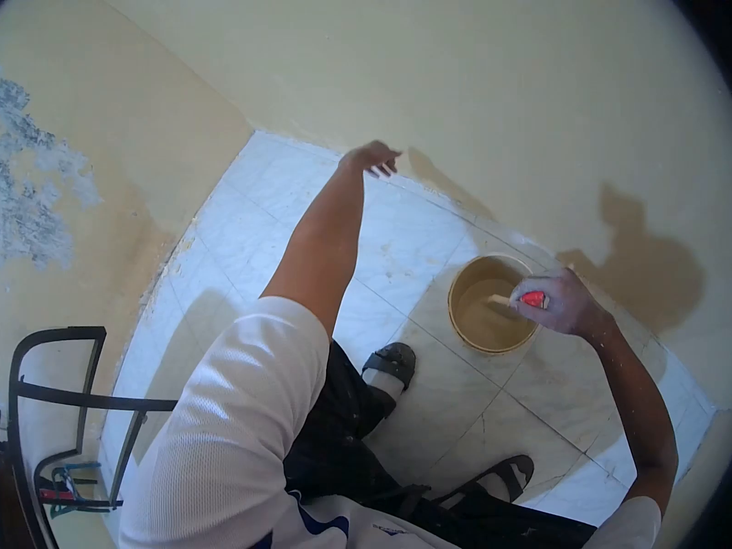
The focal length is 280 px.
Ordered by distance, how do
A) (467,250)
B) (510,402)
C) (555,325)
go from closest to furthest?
(555,325) < (510,402) < (467,250)

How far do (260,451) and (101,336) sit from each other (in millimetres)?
1049

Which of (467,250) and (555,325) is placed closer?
(555,325)

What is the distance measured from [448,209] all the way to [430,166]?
135 mm

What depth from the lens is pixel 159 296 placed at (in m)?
1.230

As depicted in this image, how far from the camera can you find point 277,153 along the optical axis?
1.133 m

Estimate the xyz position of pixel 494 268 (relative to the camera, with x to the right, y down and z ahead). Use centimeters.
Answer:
(29.7, -1.3, 60.2)

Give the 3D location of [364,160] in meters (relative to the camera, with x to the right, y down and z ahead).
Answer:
(0.000, -0.195, 0.457)

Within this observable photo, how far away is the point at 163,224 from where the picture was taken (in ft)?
3.919

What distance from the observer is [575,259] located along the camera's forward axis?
54.6 cm

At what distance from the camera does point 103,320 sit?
108.5cm

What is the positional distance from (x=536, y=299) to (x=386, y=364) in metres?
0.414

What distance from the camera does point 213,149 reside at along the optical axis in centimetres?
122.5

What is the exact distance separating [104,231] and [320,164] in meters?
1.141

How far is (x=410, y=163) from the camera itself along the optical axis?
2.374ft

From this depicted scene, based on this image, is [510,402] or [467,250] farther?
[467,250]

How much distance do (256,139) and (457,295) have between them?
122.5 cm

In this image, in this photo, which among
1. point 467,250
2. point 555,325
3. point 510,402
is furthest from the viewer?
point 467,250

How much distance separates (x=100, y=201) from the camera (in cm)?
84.3

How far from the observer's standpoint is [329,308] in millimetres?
263

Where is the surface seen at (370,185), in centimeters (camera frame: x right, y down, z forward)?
(1.8, -28.6, 88.0)

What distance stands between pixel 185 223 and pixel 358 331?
1157mm
